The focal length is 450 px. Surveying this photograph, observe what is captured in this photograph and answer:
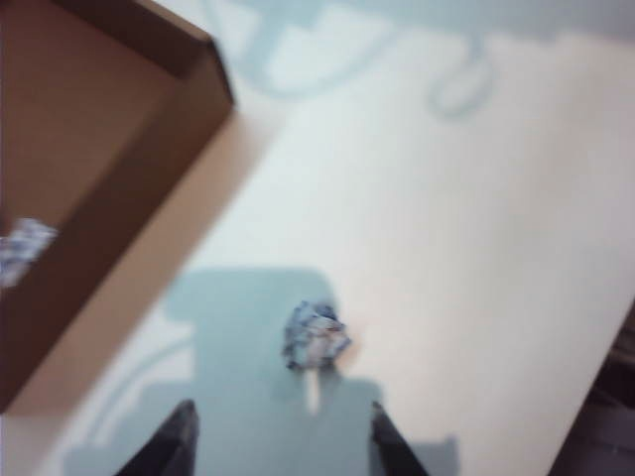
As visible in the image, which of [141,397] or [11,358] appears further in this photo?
[141,397]

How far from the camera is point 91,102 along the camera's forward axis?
0.27m

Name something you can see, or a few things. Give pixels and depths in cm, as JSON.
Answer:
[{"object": "loose ball", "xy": [316, 336], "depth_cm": 21.3}]

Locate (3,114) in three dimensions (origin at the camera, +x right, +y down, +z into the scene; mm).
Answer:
(-191, -74, 268)

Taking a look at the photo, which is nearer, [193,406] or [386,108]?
[193,406]

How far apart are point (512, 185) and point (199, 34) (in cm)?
18.0

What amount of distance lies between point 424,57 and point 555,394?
200 mm

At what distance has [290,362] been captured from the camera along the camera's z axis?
23.2 cm

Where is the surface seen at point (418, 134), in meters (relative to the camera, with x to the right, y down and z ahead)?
(0.053, -0.061, 0.260)

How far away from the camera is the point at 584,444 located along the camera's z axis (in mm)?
223

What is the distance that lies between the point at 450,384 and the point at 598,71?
0.20 meters

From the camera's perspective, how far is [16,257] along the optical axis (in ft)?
0.79

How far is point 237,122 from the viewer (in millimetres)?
263

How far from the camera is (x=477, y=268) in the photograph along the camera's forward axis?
24.2cm

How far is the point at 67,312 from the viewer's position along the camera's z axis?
22.4 centimetres

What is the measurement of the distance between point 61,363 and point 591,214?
0.29 metres

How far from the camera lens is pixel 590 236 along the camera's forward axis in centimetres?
24.6

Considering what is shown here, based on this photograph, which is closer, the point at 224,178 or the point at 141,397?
the point at 141,397
